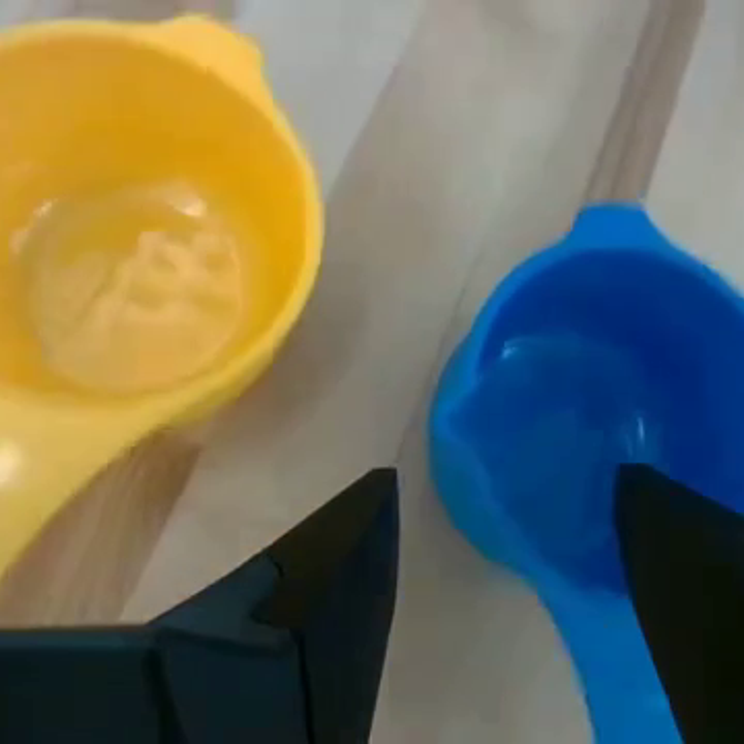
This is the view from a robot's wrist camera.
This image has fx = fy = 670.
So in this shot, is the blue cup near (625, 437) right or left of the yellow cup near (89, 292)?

Right

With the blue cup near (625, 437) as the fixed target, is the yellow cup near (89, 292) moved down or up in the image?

Down

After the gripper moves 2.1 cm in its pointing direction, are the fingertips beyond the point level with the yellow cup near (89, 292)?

No

